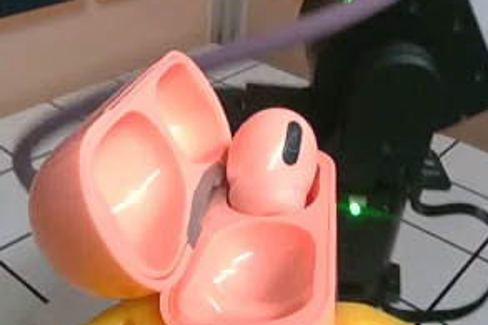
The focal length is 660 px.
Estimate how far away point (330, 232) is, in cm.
9.5
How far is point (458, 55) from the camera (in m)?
0.24
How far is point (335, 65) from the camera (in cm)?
24.5
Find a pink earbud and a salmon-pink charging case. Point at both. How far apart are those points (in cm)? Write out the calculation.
Pink earbud: pixel (270, 167), depth ≈ 10.5 cm
Salmon-pink charging case: pixel (275, 295), depth ≈ 8.7 cm
Gap in the image plane ≈ 1.5 cm
Depth gap = 10.5 - 8.7 = 1.8 cm
Total distance = √(gap in the image plane² + depth gap²) = √(1.5² + 1.8²) = 2.3 cm
